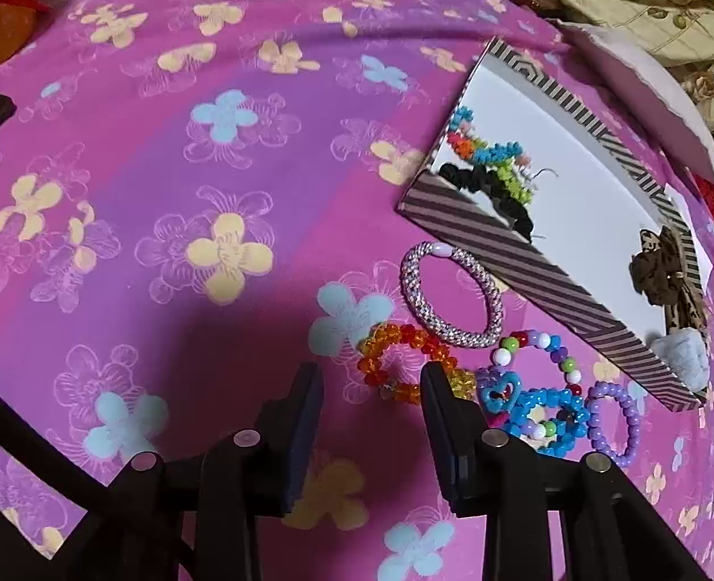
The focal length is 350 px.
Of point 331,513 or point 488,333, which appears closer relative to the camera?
point 331,513

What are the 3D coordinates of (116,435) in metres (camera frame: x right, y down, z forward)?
(-0.099, 0.060, 0.110)

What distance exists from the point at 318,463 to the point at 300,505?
0.80 inches

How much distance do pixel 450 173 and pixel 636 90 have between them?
0.467 meters

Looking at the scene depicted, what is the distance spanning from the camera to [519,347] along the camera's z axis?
0.179 meters

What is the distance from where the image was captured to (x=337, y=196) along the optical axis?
17.8cm

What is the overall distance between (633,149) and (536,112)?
0.263m

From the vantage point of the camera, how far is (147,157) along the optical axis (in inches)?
5.95

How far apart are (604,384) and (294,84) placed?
0.286 meters

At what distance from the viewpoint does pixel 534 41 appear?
342mm

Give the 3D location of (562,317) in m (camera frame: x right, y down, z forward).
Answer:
(0.127, 0.017, 0.191)

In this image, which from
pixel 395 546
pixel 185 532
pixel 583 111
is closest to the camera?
pixel 185 532

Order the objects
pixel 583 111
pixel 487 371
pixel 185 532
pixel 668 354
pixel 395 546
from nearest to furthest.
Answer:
pixel 185 532
pixel 395 546
pixel 487 371
pixel 668 354
pixel 583 111

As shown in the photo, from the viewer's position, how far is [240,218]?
15.7 centimetres

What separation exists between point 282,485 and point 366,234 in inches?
5.17

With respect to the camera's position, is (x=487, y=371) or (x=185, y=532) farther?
(x=487, y=371)

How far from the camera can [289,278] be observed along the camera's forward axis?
0.156 meters

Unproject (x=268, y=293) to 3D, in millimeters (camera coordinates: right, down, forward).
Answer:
(-39, 1, 151)

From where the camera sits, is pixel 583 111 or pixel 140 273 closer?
pixel 140 273

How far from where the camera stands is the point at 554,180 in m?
0.246

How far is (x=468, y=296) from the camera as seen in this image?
18.3 centimetres

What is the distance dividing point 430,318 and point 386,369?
0.032 metres

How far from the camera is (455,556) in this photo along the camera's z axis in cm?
13.3
